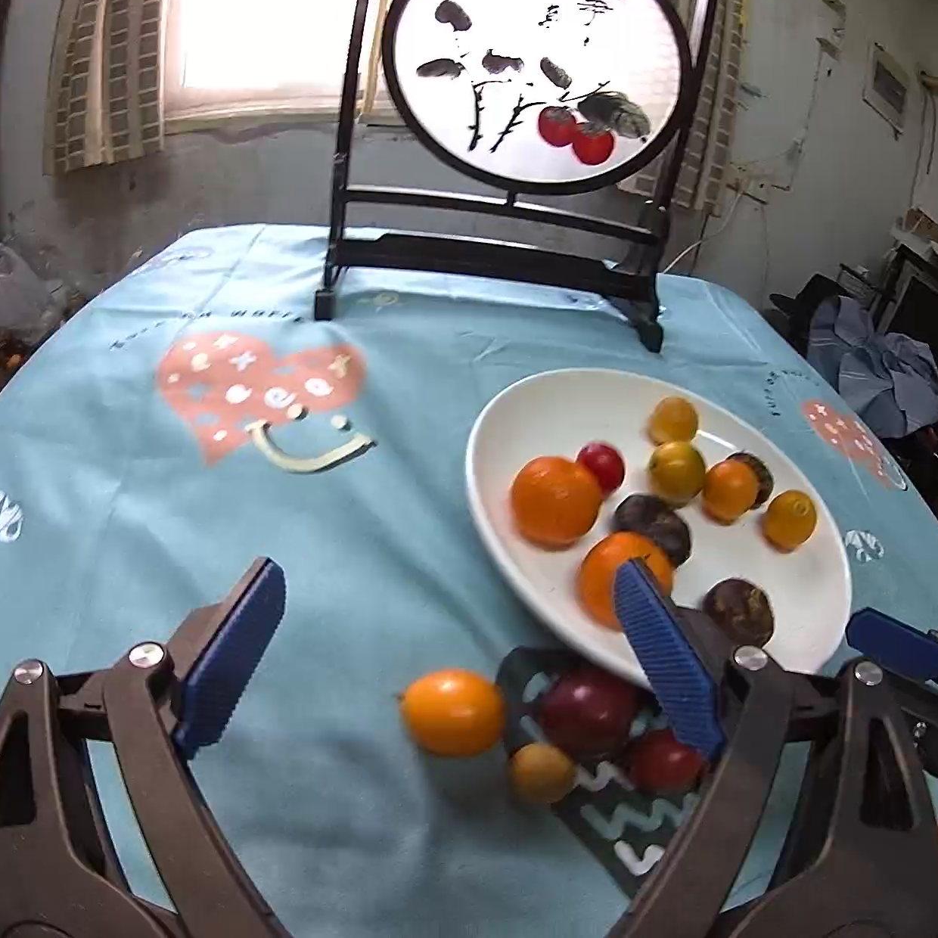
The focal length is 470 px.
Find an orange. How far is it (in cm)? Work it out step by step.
Position in the image: (554, 492)
Edges: (511, 488), (597, 517)
Size in the image = √((597 - 511)² + (517 - 488)²) = 91 px
Real size ≈ 4.5 cm
Distance from the camera = focal length · real size / size in the image = 470 · 4.5 / 91 = 23.2 cm
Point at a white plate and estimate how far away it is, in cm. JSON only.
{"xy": [550, 414], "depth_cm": 30.6}
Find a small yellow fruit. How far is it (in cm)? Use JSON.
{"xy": [541, 772], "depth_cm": 13.6}
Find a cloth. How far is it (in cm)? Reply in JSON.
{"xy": [96, 509], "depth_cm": 20.2}
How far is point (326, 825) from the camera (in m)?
0.122
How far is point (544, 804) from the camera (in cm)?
13.9
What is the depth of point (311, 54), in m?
0.768
